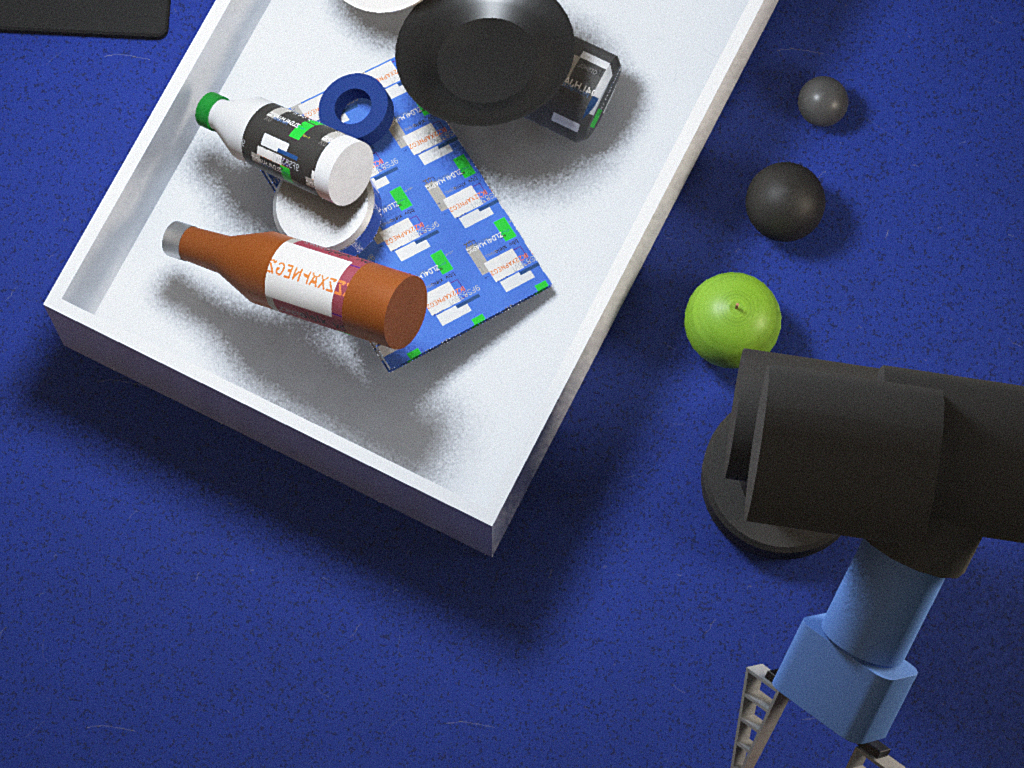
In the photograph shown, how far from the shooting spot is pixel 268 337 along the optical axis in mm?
2475

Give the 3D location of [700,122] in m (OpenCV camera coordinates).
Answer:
(0.153, -0.212, 2.403)

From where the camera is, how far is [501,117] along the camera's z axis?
239.9 cm

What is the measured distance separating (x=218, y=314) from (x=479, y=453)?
249 mm

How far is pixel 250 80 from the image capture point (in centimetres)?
253.3

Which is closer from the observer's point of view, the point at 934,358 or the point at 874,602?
the point at 874,602

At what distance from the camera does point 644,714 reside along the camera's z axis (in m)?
2.398

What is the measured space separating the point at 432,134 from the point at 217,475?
1.110ft

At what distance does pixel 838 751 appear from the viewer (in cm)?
239.2

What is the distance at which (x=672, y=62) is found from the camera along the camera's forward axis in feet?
8.336

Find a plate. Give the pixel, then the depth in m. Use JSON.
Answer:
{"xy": [484, 58], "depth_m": 2.442}

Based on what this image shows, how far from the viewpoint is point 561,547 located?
2.433 metres

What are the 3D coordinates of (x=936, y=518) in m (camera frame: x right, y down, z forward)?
(0.271, 0.086, 1.890)

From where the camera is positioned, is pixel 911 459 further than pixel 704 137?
No

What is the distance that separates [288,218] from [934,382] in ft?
2.260

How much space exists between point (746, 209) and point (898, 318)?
0.157 m

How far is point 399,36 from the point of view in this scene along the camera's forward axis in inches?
96.08
